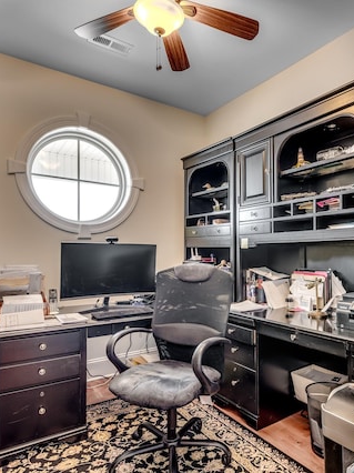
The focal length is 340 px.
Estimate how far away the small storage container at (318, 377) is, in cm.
240.2
